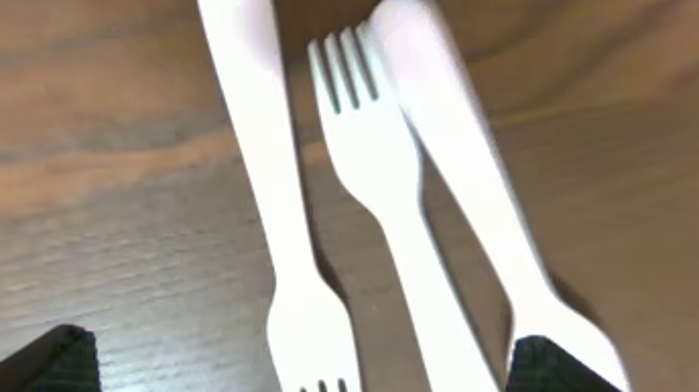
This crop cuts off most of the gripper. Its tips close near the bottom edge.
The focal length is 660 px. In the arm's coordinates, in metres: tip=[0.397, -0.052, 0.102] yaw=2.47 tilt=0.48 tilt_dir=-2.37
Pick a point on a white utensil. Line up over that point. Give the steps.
White utensil: at (311, 334)
Going straight down, the gripper lands at: (276, 270)
Offset right in the picture ≈ 0.011 m
Offset up in the picture ≈ -0.020 m
Picture right, in the arm's axes = (cos(yaw), sin(yaw)) = (cos(2.47), sin(2.47)) = (-0.783, 0.622)
Picture up, in the arm's axes = (-sin(yaw), cos(yaw)) = (-0.622, -0.783)
Move = offset right * picture right + offset up * picture up = 0.011 * (-0.783, 0.622) + (-0.020) * (-0.622, -0.783) = (0.004, 0.023) m
Target = tip + move = (0.397, -0.052) + (0.004, 0.023) = (0.401, -0.029) m
Length of the move = sqrt(0.004^2 + 0.023^2) = 0.023 m
Lined up before the move (within 0.02 m)? 0.023 >= 0.02, so no
